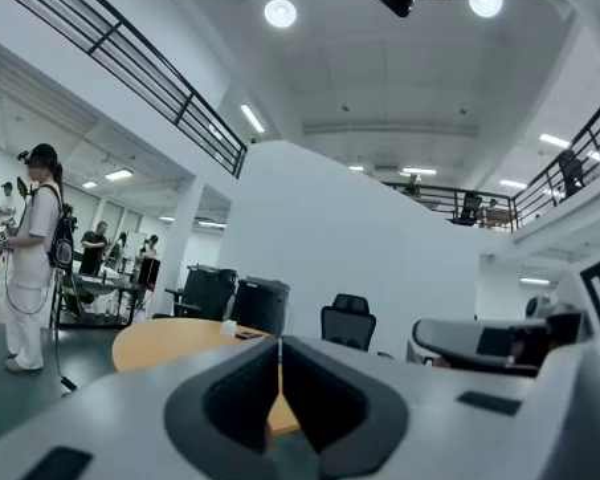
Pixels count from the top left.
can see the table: true
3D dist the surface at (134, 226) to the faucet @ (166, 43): not visible
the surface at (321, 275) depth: 2.77 m
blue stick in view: false
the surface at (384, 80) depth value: 4.17 m
